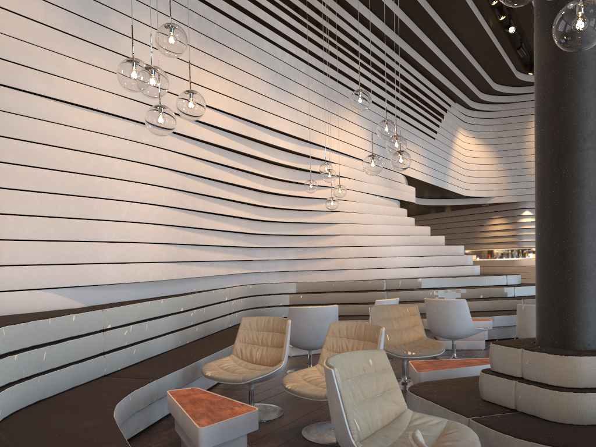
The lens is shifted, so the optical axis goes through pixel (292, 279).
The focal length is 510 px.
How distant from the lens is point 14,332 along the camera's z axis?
3.08 metres

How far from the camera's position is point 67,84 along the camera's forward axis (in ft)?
13.1

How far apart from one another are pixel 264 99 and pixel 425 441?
484 centimetres

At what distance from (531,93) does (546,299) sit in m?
13.0

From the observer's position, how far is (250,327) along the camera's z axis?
4504 millimetres

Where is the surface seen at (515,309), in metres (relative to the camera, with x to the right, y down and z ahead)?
(3.51, 0.48, 8.05)

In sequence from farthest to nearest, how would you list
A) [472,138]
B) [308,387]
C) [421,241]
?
[472,138] → [421,241] → [308,387]

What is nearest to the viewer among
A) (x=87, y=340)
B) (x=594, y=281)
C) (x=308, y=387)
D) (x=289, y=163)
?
(x=594, y=281)

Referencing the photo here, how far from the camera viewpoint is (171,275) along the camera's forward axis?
515 centimetres

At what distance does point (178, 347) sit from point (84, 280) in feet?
4.87

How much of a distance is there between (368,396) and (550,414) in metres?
0.98

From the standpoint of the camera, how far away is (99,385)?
12.3 feet

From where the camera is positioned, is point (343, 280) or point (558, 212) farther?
point (343, 280)

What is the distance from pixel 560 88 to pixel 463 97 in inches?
443

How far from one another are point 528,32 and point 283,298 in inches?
321

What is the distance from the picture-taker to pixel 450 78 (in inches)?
473

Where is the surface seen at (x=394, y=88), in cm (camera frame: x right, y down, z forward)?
(198, -368, 992)

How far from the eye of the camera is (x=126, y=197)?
4.48m

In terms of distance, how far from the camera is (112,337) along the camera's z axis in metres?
4.12

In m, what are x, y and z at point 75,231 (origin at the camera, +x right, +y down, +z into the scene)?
(-1.71, -0.37, 4.06)

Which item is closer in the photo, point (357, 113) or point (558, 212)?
point (558, 212)

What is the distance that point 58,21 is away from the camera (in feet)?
12.9

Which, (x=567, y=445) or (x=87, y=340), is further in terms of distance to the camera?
(x=87, y=340)
